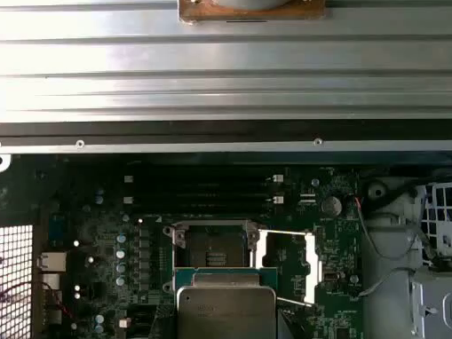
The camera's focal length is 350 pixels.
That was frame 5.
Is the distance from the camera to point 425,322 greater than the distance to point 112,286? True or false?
False
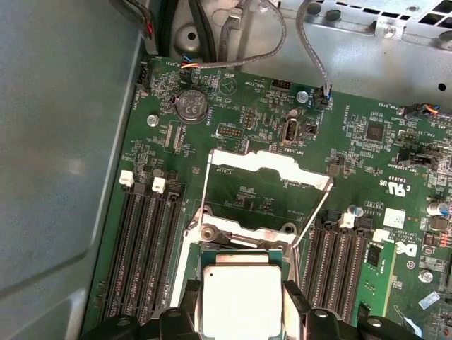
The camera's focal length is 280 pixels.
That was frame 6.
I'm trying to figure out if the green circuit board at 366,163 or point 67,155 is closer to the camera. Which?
Point 67,155
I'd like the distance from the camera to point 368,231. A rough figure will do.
0.17 m
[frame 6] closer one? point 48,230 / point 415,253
Point 48,230
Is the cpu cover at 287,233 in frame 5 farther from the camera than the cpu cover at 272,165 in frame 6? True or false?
True
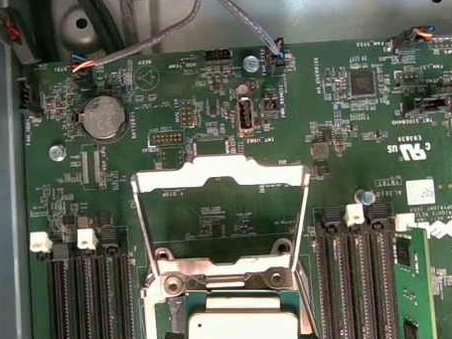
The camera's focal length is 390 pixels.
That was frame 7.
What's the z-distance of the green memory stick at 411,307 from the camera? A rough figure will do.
0.16 m
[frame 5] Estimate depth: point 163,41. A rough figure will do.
0.38 m
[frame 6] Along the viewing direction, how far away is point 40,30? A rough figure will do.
0.10 m
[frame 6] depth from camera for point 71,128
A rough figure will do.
0.13 m
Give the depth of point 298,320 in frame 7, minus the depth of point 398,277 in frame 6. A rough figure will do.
-0.04 m
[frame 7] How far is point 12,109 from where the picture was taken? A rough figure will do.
0.18 m
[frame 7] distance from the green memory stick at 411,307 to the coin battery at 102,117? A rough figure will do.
0.16 m
